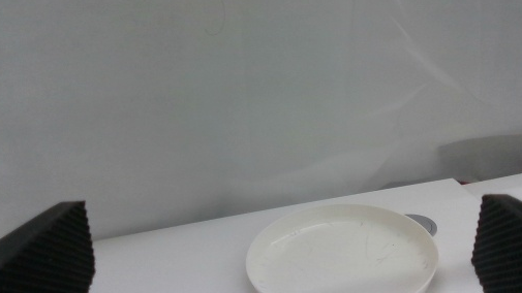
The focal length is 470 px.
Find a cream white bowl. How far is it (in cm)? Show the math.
Pixel: (343, 251)
Opposite edges: (249, 248), (436, 248)
Apparent size = 436 - 249 = 187 px
Real size ≈ 18.9 cm
Depth = focal length × real size / apparent size = 470 × 18.9 / 187 = 47.5 cm
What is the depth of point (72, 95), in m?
0.558
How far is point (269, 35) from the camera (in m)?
0.583
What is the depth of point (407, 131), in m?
0.666
